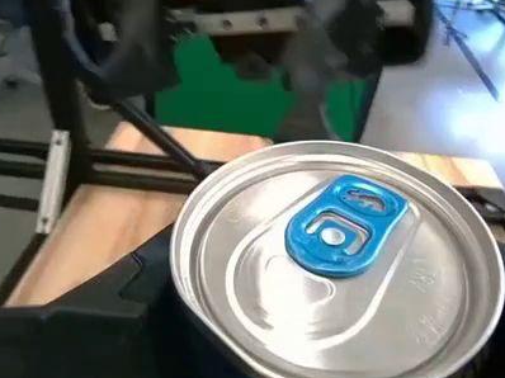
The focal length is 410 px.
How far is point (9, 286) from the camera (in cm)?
52.8
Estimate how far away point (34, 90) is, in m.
2.324
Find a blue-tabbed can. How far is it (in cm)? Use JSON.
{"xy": [338, 261], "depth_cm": 6.8}
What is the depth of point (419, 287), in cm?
6.6
